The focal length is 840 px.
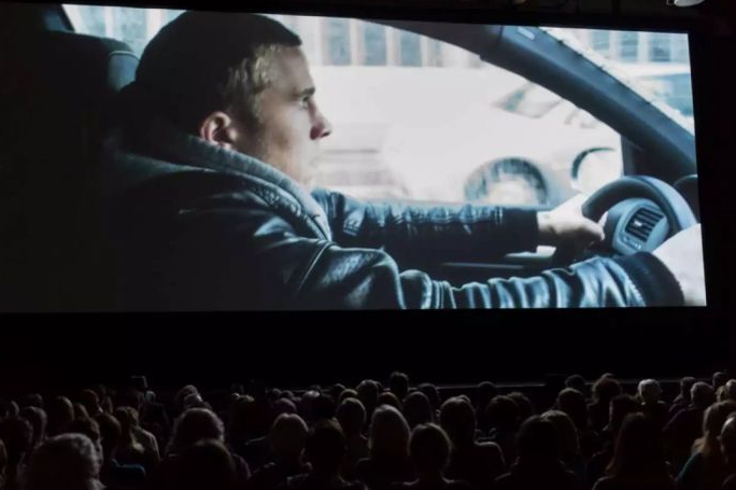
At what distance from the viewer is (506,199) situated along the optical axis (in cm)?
690

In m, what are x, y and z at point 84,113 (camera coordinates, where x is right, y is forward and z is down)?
(-2.24, 6.55, -1.04)

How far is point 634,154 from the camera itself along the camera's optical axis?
7250 mm

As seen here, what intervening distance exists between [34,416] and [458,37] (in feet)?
16.5

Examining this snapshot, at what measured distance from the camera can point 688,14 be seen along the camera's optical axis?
28.9 feet

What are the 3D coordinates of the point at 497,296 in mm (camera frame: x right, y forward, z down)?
(1057, 6875, 423)

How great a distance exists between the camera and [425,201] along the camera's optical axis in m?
6.80

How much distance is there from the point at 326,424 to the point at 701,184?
6218 millimetres

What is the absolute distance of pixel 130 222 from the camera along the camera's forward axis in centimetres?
648

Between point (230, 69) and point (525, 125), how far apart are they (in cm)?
248

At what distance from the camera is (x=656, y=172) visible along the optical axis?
287 inches

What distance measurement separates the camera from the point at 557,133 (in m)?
7.10

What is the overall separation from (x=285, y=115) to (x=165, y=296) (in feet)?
5.64

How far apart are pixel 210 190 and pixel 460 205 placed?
2.01 m

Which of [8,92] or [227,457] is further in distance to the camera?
[8,92]

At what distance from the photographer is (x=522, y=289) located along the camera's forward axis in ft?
22.7

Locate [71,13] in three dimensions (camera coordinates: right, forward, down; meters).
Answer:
(-2.37, 6.63, -1.85)

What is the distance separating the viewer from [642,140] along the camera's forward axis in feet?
23.9

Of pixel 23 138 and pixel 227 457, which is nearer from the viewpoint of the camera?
pixel 227 457

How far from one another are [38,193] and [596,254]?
4.52 metres
